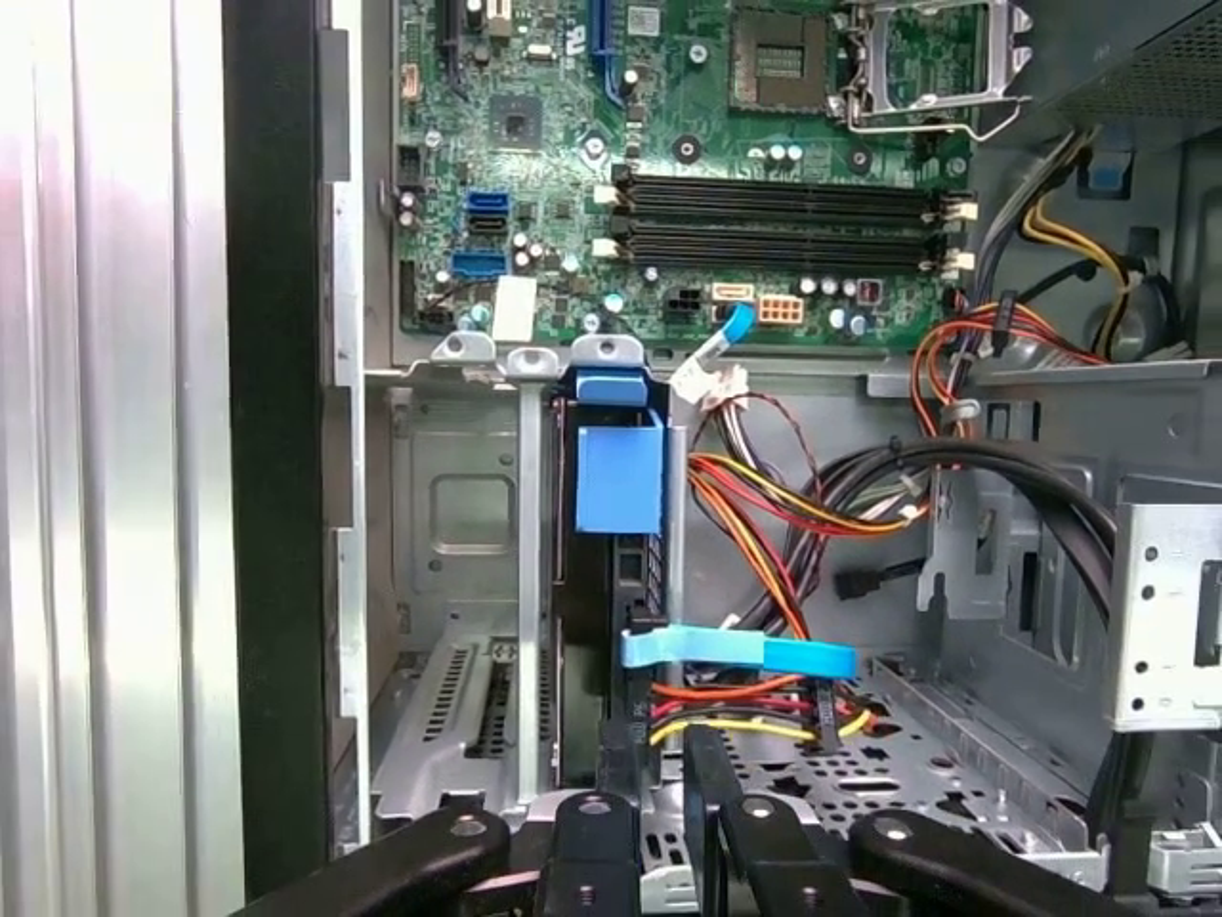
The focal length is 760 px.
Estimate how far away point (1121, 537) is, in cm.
19.5
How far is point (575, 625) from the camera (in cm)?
19.1
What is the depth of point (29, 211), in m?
0.32
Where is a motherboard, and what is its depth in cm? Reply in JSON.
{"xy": [646, 161], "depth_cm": 31.6}
